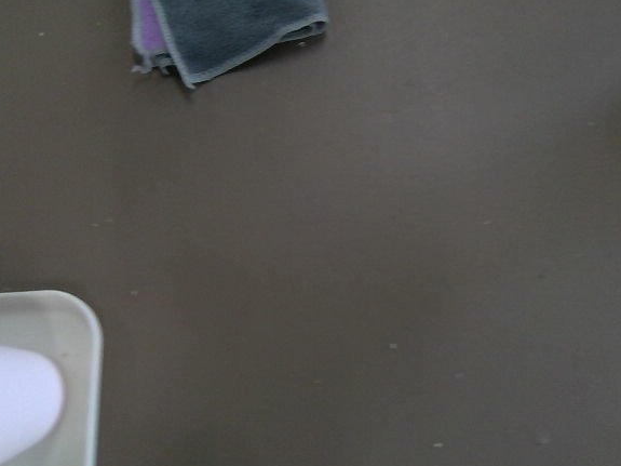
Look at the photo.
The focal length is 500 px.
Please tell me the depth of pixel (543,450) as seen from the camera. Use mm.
Around 281mm.
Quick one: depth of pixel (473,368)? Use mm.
Around 293mm.
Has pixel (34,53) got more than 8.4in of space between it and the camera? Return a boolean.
True
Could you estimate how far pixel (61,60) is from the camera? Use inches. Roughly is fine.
Around 14in.
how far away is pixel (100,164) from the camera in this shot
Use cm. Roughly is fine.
Around 33cm.
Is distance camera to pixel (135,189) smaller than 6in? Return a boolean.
False
